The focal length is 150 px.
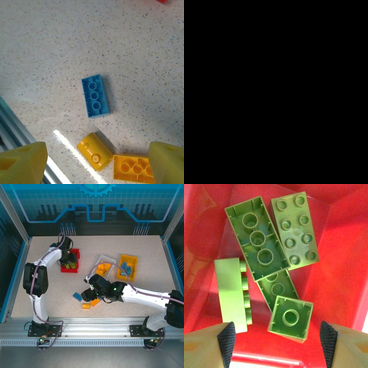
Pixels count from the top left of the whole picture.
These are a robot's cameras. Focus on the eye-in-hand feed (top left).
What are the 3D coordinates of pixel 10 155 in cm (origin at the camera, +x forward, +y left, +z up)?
(7.3, 4.0, -3.1)

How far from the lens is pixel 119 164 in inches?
7.89

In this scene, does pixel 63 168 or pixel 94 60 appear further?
pixel 94 60

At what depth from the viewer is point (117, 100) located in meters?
0.241

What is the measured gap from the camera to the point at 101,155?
20.2cm

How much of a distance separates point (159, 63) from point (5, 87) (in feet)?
0.977

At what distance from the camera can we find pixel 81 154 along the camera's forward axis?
23.7 centimetres

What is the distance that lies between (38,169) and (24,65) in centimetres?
27.1

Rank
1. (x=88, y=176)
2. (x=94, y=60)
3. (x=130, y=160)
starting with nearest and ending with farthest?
(x=130, y=160), (x=88, y=176), (x=94, y=60)

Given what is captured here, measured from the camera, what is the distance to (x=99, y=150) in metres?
0.204

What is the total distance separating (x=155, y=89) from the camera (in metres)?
0.228

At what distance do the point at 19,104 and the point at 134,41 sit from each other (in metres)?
0.244

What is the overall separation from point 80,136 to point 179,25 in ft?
0.795

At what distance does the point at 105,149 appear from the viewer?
0.211 m

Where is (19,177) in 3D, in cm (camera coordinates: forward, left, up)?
(6.2, 3.1, -3.6)

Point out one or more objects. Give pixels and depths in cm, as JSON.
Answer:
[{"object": "blue brick", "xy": [96, 96], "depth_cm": 23.7}, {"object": "table", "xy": [163, 57], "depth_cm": 23.6}]

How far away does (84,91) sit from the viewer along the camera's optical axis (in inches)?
9.26

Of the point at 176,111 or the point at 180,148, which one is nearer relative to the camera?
the point at 180,148
